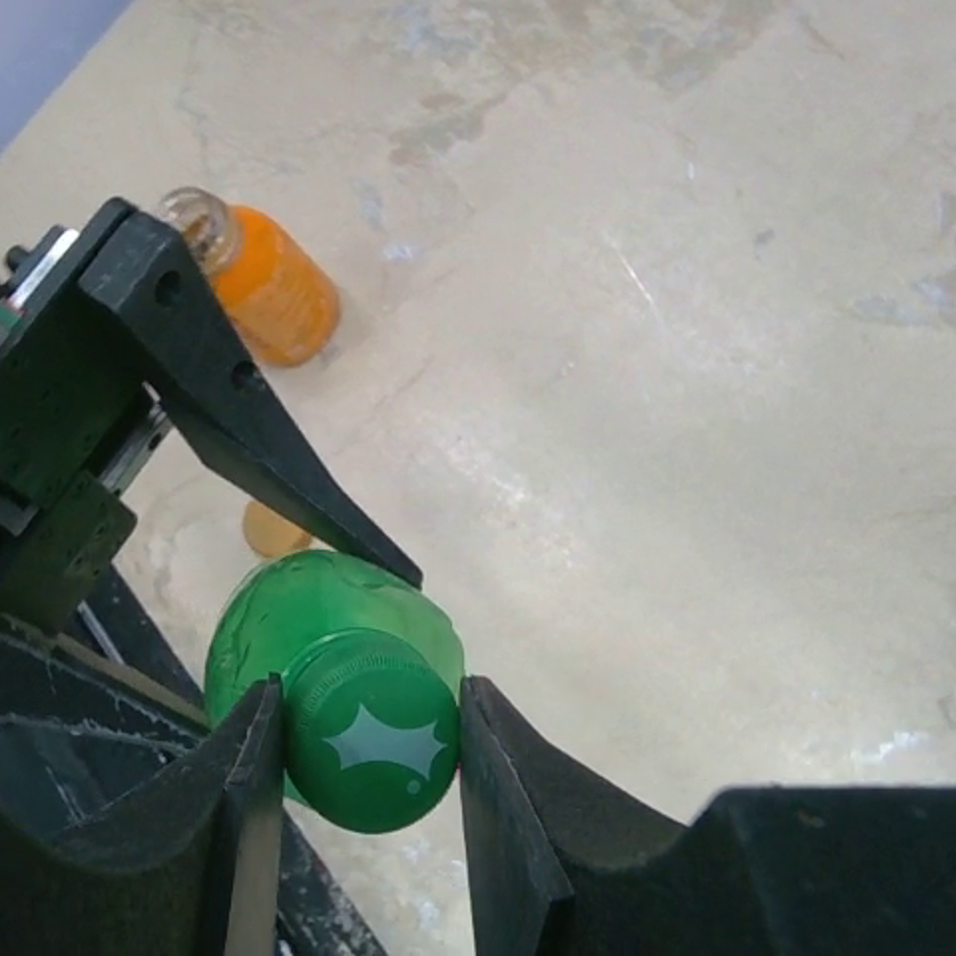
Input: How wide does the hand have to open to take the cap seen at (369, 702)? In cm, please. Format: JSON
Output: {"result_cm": 2.8}
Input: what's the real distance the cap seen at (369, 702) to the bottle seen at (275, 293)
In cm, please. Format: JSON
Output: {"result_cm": 34.4}
